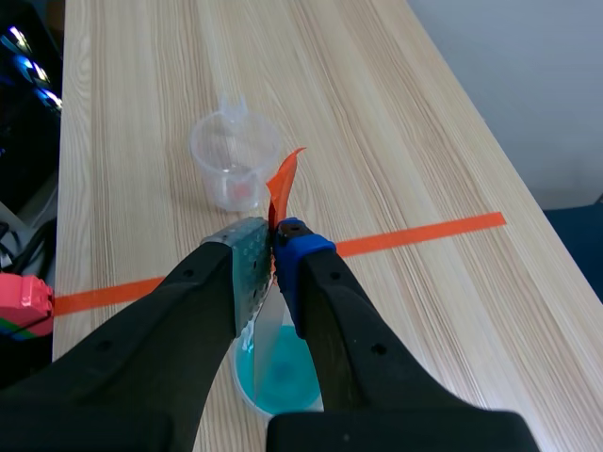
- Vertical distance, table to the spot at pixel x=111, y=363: 0.321 m.
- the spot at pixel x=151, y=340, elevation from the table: 0.316 m.
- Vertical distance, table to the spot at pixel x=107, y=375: 0.323 m.
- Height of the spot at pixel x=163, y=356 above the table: 0.310 m.
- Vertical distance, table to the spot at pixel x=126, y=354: 0.320 m.
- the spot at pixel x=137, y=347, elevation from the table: 0.318 m.
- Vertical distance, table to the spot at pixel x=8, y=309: 0.031 m.
